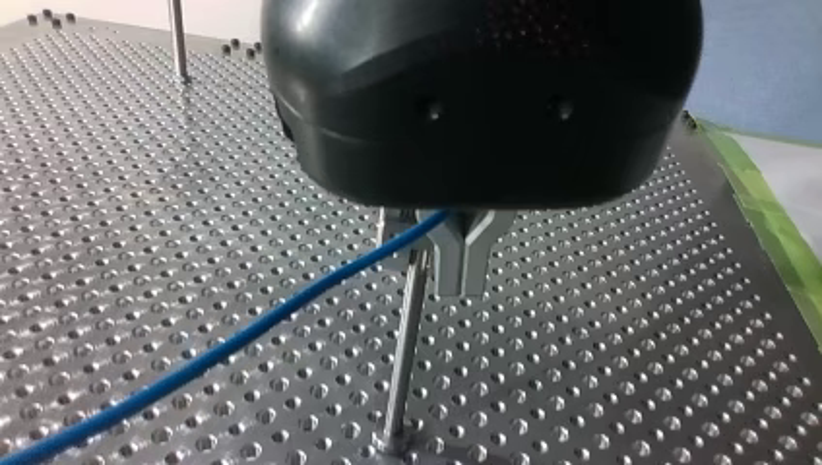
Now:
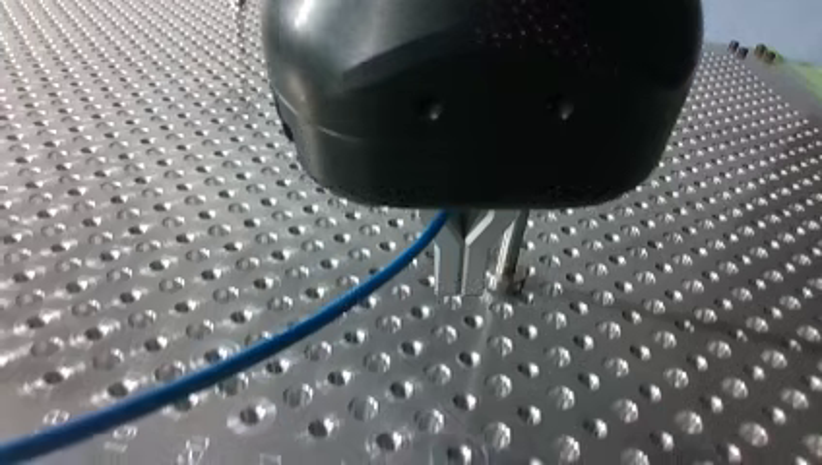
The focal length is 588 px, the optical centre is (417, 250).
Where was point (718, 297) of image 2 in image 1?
[579, 446]
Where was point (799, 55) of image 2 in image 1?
[723, 117]
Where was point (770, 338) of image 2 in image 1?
out of view
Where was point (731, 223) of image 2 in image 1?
[609, 353]
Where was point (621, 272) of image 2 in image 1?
[499, 421]
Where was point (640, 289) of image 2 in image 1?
[512, 442]
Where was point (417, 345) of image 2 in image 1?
out of view
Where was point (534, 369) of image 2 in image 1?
out of view
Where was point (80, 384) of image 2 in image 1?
out of view
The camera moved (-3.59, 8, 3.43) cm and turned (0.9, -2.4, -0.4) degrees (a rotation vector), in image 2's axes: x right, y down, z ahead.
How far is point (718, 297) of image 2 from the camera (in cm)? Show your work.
Same point in image 1: (579, 446)
Lens distortion: small
With the camera's turn undone = (579, 446) rotated by (-0.9, 2.4, 0.4) degrees = (605, 460)
Parallax in y = 460 - 297 = 163 px
Pixels from centre = 460 - 250 = 210 px
Depth = (focal length · move down - pixels from centre · move ahead) / parallax = (588 · 8 - 210 · 3.43) / 163 = (4704 - 720.3) / 163 = 3983.7 / 163 = 24.4 cm
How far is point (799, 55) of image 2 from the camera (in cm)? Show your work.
Same point in image 1: (723, 117)
Lens distortion: small
With the camera's turn undone = (723, 117) rotated by (-0.9, 2.4, 0.4) degrees = (755, 126)
Parallax in y = 126 - 55 = 71 px
Pixels from centre = 126 - 250 = -124 px
Depth = (focal length · move down - pixels from centre · move ahead) / parallax = (588 · 8 - (-124) · 3.43) / 71 = (4704 - (-425.32)) / 71 = 5129.32 / 71 = 72.2 cm
